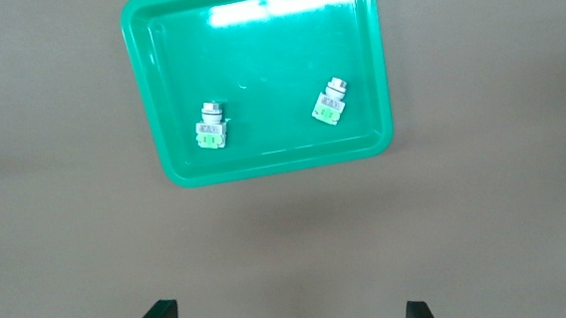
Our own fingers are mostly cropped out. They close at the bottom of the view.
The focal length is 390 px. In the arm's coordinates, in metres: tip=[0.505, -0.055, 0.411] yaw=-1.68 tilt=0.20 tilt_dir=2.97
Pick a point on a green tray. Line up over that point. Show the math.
Green tray: pixel (253, 42)
Spot straight below the gripper: (313, 124)
Gap right in the image ~ -0.080 m
Gap up in the image ~ 0.116 m
Image right, in the arm's axes = (cos(yaw), sin(yaw)) = (cos(-1.68), sin(-1.68)) = (-0.109, -0.994)
Image up, in the arm's axes = (-sin(yaw), cos(yaw)) = (0.994, -0.109)
Move = gap right * image right + gap up * image up = -0.080 * (-0.109, -0.994) + 0.116 * (0.994, -0.109) = (0.124, 0.067) m
New position = tip + move = (0.505, -0.055) + (0.124, 0.067) = (0.629, 0.012) m
Length of the move = sqrt(0.124**2 + 0.067**2) = 0.141 m
Lined up to begin with (within 0.02 m)? 0.141 >= 0.02, so no
